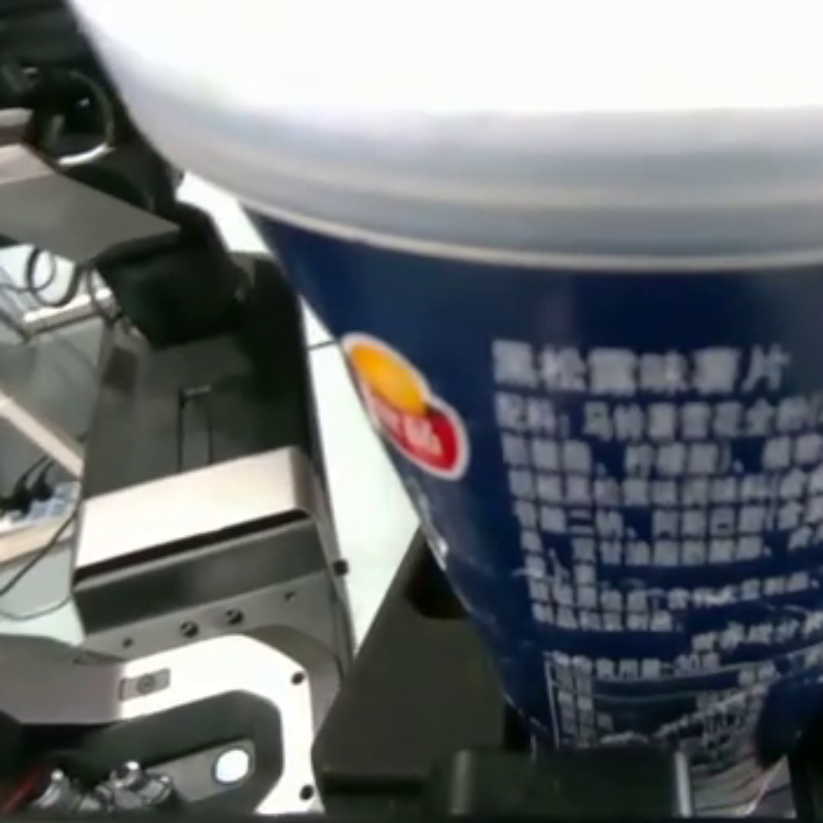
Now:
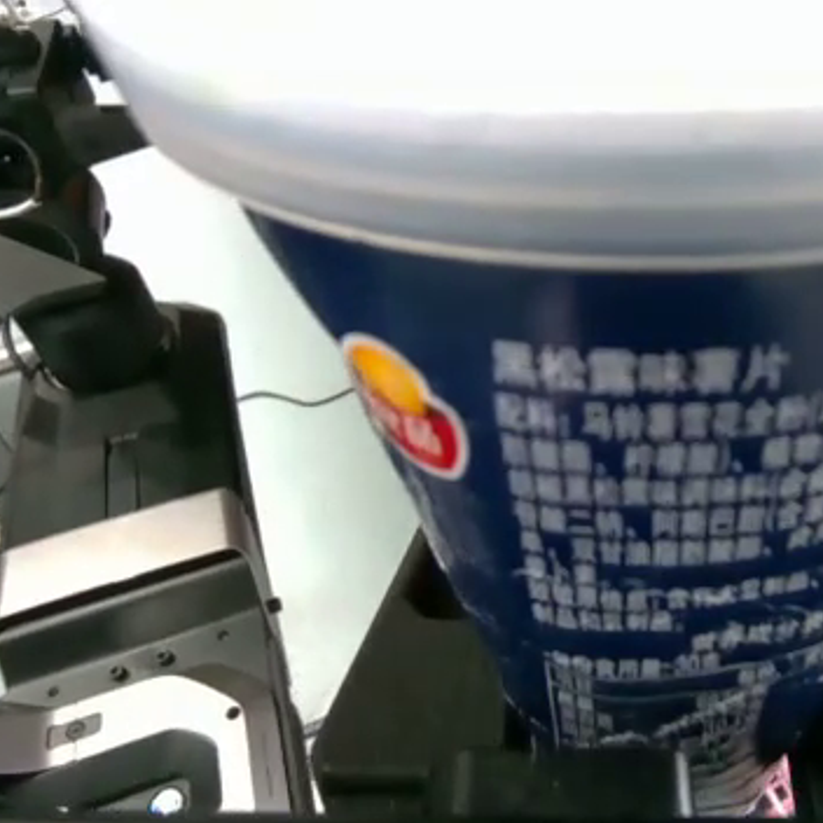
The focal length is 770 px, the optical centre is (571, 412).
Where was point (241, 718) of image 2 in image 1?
[305, 684]
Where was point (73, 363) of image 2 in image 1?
[150, 313]
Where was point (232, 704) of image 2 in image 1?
[297, 669]
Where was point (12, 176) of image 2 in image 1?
[89, 120]
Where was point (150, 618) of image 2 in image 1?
[220, 575]
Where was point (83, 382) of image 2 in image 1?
[159, 332]
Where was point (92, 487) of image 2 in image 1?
[167, 439]
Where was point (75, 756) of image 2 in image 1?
[145, 710]
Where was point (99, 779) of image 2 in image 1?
[167, 735]
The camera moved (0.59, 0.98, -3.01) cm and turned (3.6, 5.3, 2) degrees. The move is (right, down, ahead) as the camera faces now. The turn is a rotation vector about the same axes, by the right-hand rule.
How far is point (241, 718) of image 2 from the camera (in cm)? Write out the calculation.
Same point in image 1: (305, 684)
Lens distortion: small
Without the rotation = (305, 684) rotated by (-3.6, -5.3, -2) degrees = (226, 762)
Shift in y = 762 - 718 = 44 px
Pixels from centre = 762 - 412 = 350 px
Depth = (focal length * move down - pixels from centre * move ahead) / shift = (770 * 0.98 - 350 * (-3.01)) / 44 = (754.6 - (-1053.5)) / 44 = 1808.1 / 44 = 41.1 cm
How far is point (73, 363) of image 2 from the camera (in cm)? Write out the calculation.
Same point in image 1: (150, 313)
Lens distortion: small
Without the rotation = (150, 313) rotated by (-3.6, -5.3, -2) degrees = (52, 374)
Shift in x = 52 - 73 = -21 px
Pixels from centre = 52 - 571 = -519 px
Depth = (focal length * move right - pixels from centre * move ahead) / shift = (770 * 0.59 - (-519) * (-3.01)) / (-21) = (454.3 - 1562.19) / (-21) = -1107.89 / (-21) = 52.8 cm
